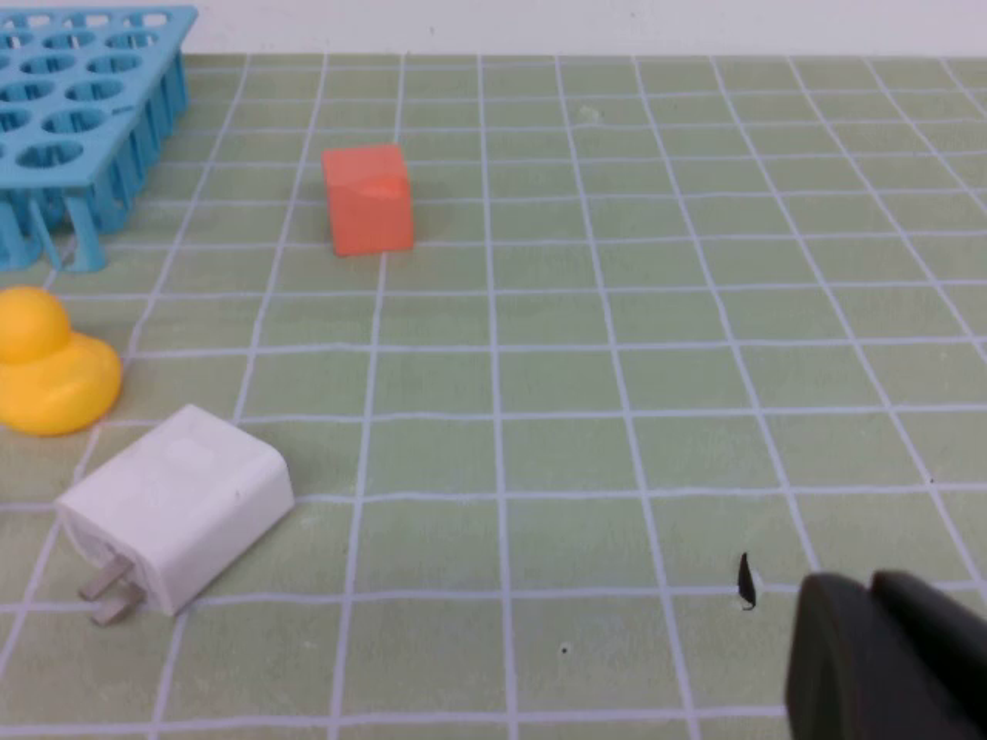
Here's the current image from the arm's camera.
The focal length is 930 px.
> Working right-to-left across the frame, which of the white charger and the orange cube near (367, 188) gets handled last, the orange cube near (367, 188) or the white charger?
The white charger
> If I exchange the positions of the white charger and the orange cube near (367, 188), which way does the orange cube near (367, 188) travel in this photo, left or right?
Left
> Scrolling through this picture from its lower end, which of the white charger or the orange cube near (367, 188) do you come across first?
The white charger
